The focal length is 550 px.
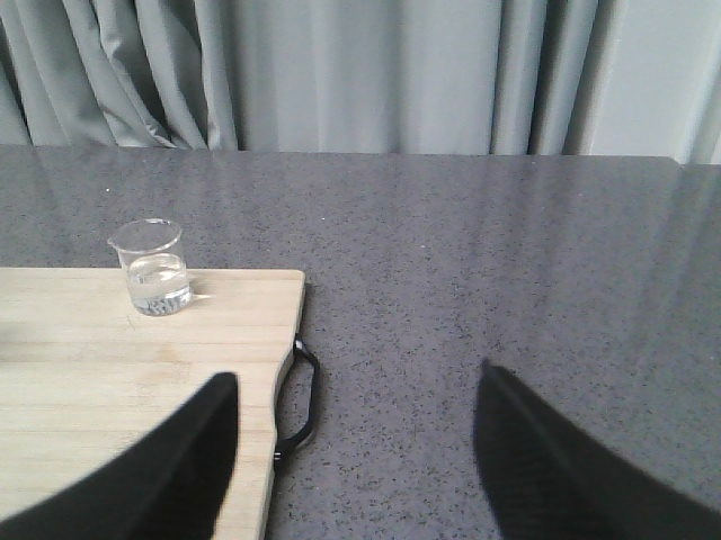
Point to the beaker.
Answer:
[152,266]

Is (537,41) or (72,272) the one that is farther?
(537,41)

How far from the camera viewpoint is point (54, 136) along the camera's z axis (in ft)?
2.508

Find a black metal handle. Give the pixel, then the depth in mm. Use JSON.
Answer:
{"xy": [296, 398], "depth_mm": 381}

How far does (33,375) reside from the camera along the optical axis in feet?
1.226

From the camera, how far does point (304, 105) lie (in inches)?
29.20

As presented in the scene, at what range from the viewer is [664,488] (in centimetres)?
7.2

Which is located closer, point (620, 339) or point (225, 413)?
point (225, 413)

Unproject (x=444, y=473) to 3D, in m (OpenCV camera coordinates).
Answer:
(0.048, 0.129, 0.333)

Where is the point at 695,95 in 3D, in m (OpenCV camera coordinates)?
(0.412, -0.203, 0.693)

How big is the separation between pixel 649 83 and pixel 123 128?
2.263 feet

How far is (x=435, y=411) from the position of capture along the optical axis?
1.223 feet

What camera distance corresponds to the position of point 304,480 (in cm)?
32.7

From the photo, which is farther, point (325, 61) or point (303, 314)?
point (325, 61)

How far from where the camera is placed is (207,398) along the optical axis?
10.2 centimetres

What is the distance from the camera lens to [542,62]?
0.714 meters

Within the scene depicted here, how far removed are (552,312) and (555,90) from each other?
1.227 feet

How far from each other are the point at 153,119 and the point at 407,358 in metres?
0.521

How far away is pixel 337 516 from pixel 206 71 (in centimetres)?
57.5
